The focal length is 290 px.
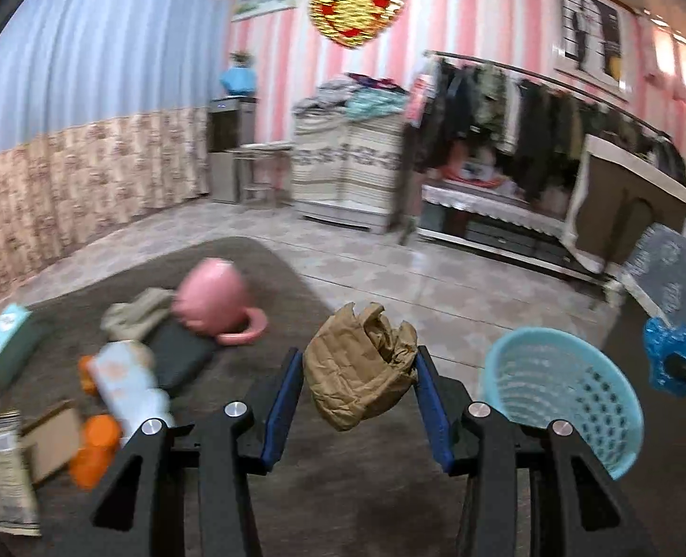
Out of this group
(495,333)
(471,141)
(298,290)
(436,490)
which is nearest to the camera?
(436,490)

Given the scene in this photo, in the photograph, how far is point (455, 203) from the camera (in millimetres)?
1797

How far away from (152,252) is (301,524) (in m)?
1.94

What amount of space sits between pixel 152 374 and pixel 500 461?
266mm

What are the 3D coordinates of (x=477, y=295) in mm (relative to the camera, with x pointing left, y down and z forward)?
(-699, 87, 1405)

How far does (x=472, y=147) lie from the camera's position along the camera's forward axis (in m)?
1.83

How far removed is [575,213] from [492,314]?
2.713ft

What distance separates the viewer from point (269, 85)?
224.8 cm

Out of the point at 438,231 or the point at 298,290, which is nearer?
the point at 298,290

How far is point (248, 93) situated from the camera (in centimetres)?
223.3

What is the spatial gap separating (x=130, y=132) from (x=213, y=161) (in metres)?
0.92

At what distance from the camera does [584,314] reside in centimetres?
128.5

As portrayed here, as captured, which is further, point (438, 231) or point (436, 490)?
point (438, 231)

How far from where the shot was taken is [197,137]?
2.35m

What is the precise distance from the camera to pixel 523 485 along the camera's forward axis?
0.16 m

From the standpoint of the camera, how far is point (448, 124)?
146.2cm

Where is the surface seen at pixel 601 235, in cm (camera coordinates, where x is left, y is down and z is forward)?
(-157.3, -27.4, 124.2)

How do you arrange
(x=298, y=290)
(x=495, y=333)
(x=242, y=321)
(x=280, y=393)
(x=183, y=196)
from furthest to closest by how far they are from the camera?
(x=183, y=196) → (x=495, y=333) → (x=298, y=290) → (x=242, y=321) → (x=280, y=393)

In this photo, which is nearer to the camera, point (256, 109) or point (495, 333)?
point (495, 333)

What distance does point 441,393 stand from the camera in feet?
0.28

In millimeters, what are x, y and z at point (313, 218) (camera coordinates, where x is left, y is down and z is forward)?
(223, -458, 2178)

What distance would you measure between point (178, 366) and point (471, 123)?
1857 mm

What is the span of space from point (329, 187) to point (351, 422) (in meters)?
2.00
